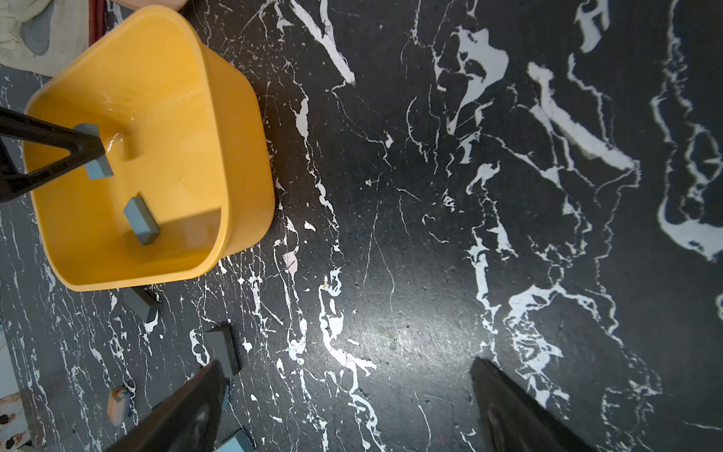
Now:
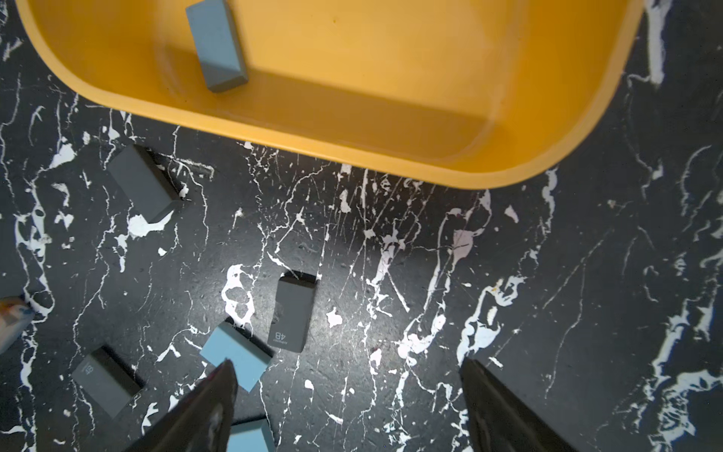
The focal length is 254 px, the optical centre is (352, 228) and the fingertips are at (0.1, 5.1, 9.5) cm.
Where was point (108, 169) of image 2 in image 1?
[126, 303]
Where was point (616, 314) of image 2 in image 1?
[421, 267]
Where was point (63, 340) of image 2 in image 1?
[144, 404]
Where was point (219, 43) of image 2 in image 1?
[138, 222]
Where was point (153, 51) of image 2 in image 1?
[120, 239]
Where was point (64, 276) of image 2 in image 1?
[133, 367]
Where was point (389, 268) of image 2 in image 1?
[260, 298]
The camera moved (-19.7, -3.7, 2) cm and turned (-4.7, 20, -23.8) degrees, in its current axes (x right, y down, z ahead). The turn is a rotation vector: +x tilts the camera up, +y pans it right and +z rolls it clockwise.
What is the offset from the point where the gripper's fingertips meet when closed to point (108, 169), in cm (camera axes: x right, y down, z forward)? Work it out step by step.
In image 1: (126, 303)
Lens distortion: small
With the camera's turn undone = (126, 303) rotated by (4.7, -20, 23.8) degrees = (-131, 140)
Parallax in x = -131 − 108 = -239 px
Pixels from centre = -131 − 352 = -483 px
Depth = (focal length × move right − pixels from centre × move ahead) / parallax = (254 × (-19.7) − (-483) × 2) / (-239) = (-5003.8 − (-966)) / (-239) = -4037.8 / (-239) = 16.9 cm
Right of the camera ≈ -16.3 cm
Down from the camera ≈ -3.7 cm
From the fingertips = (right, down, depth) − fingertips = (-16.3, -3.7, 16.9) − (0.1, 5.1, 9.5) = (-16.4, -8.8, 7.4) cm
Between the fingers? no
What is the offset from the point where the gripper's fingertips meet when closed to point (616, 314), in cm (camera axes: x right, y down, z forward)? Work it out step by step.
In image 1: (421, 267)
Lens distortion: small
With the camera's turn undone = (421, 267) rotated by (4.7, -20, 23.8) degrees = (316, 251)
Parallax in x = 316 − 616 = -300 px
Pixels from centre = 316 − 352 = -36 px
Depth = (focal length × move right − pixels from centre × move ahead) / parallax = (254 × (-19.7) − (-36) × 2) / (-300) = (-5003.8 − (-72)) / (-300) = -4931.8 / (-300) = 16.4 cm
Right of the camera ≈ 17.2 cm
Down from the camera ≈ 5.2 cm
From the fingertips = (right, down, depth) − fingertips = (17.2, 5.2, 16.4) − (0.1, 5.1, 9.5) = (17.1, 0.1, 6.9) cm
Between the fingers? no
